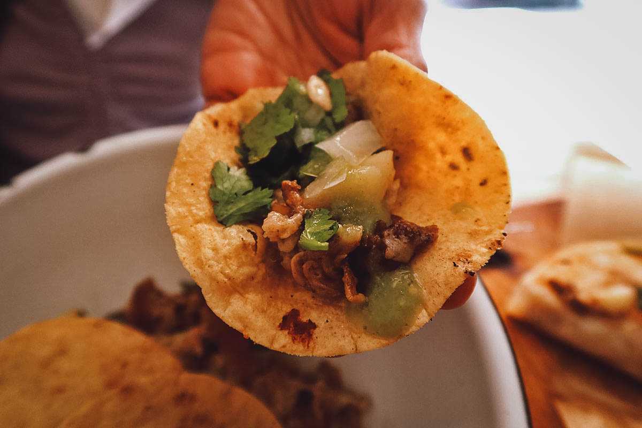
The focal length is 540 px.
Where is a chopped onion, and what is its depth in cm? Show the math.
Location: (353, 142)
Edge pixels: (316, 146), (381, 136)
Size in pixels = √((381 − 316)² + (146 − 136)²) = 66 px
True size ≈ 2.3 cm
Distance = focal length × true size / size in pixels = 540 × 2.3 / 66 = 18.8 cm
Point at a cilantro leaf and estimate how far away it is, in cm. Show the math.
Location: (237, 195)
Edge pixels: (212, 174), (259, 215)
Size in pixels = √((259 − 212)² + (215 − 174)²) = 62 px
True size ≈ 2.1 cm
Distance = focal length × true size / size in pixels = 540 × 2.1 / 62 = 18.3 cm
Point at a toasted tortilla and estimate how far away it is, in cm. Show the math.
Location: (424, 198)
Edge pixels: (185, 267), (498, 148)
Size in pixels = √((498 − 185)² + (267 − 148)²) = 335 px
True size ≈ 11.2 cm
Distance = focal length × true size / size in pixels = 540 × 11.2 / 335 = 18.1 cm
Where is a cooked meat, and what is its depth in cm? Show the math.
Location: (400, 238)
Edge pixels: (361, 242), (437, 235)
Size in pixels = √((437 − 361)² + (242 − 235)²) = 76 px
True size ≈ 2.5 cm
Distance = focal length × true size / size in pixels = 540 × 2.5 / 76 = 17.8 cm
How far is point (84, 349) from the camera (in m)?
0.226
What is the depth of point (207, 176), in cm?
18.7
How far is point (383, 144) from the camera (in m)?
0.196
